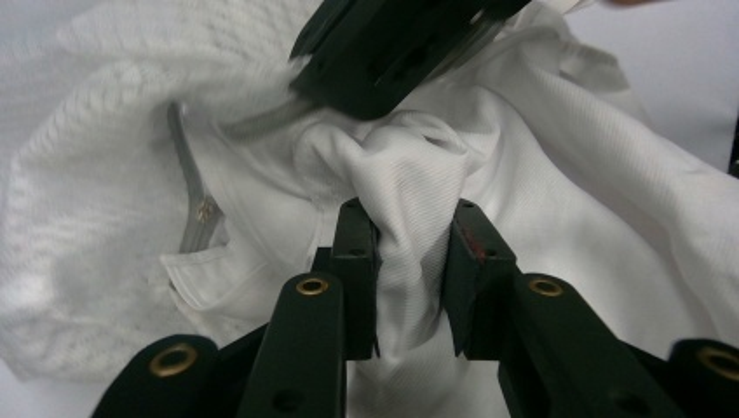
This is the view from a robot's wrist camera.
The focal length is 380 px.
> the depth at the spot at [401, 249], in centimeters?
8.5
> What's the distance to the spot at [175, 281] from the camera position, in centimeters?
12.9
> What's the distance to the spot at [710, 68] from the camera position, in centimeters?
24.9
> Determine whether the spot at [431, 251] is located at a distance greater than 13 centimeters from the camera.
no
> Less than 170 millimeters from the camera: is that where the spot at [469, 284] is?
yes
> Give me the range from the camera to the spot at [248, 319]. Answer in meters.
0.132
